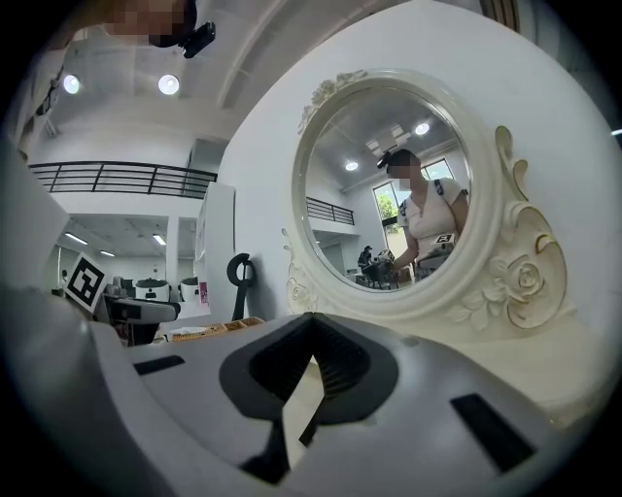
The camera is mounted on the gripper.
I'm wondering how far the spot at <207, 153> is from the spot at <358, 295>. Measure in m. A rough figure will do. 5.46 meters
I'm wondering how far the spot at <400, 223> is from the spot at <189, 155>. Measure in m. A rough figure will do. 5.32 meters
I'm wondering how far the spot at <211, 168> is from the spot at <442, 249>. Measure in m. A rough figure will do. 5.24 meters
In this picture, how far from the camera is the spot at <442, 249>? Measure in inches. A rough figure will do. 8 inches
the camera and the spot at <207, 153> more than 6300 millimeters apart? nope
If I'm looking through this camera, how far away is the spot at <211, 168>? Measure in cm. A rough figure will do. 361 centimeters
